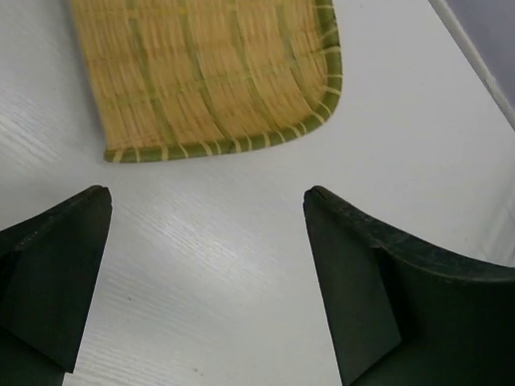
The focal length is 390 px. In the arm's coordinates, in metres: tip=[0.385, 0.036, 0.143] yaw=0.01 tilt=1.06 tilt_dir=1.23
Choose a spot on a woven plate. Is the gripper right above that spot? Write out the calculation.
Woven plate: at (205, 16)
Spot straight below the gripper: (112, 188)
Gap right in the picture ≈ 0.059 m
Gap up in the picture ≈ 0.122 m
Picture right, in the arm's axes = (cos(yaw), sin(yaw)) = (cos(0.01), sin(0.01)) = (1.000, 0.010)
Picture up, in the arm's axes = (-sin(yaw), cos(yaw)) = (-0.010, 1.000)
Move = gap right × picture right + gap up × picture up = 0.059 × (1.000, 0.010) + 0.122 × (-0.010, 1.000) = (0.058, 0.123) m
Goal = tip + move = (0.385, 0.036) + (0.058, 0.123) = (0.443, 0.159) m
Length of the move = √(0.058² + 0.123²) = 0.136 m
Lined up (within 0.02 m)? 0.136 ≥ 0.02, so no
